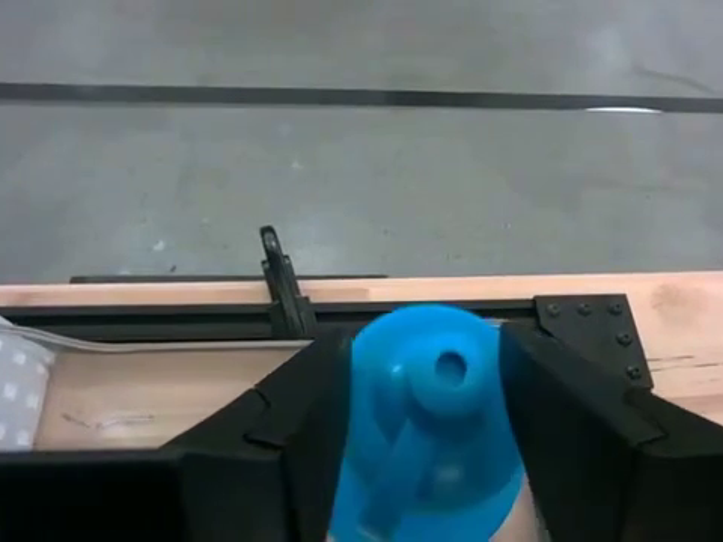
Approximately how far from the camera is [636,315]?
1.014ft

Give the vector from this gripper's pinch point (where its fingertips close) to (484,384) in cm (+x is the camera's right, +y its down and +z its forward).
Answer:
(0.8, 0.5, -1.0)

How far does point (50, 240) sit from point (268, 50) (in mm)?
937

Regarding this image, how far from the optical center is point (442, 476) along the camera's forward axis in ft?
0.32

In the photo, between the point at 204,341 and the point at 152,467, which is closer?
the point at 152,467

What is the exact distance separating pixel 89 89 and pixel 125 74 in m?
0.12

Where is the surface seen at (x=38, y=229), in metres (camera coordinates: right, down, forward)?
(-0.861, -0.111, 1.349)

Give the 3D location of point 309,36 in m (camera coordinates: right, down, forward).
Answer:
(-0.185, -0.845, 1.766)

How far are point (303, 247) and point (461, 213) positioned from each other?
46.7 cm

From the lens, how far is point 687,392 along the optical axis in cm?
28.7

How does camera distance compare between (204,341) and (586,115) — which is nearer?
(204,341)

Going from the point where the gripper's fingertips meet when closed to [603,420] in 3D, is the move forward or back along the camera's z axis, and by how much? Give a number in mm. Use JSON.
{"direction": "back", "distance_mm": 45}

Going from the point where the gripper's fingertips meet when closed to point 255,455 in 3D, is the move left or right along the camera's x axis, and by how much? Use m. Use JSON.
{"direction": "left", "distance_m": 0.029}

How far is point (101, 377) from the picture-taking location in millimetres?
291

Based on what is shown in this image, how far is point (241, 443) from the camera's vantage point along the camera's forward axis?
0.196 ft

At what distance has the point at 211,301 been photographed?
0.986ft

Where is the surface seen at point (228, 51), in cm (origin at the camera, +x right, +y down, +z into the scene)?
(-46.0, -76.1, 171.5)

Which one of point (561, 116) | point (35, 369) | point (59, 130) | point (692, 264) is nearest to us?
point (35, 369)

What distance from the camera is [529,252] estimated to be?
4.465ft

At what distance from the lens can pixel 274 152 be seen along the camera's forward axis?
1504mm

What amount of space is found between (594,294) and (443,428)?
23.9 centimetres

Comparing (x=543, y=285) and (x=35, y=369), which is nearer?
(x=35, y=369)

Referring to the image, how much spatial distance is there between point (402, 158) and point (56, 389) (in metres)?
1.33

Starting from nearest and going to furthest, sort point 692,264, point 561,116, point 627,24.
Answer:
point 692,264 → point 561,116 → point 627,24

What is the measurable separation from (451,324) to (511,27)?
2052mm

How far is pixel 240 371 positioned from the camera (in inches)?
11.57

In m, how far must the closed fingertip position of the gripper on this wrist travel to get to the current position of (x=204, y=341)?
0.22
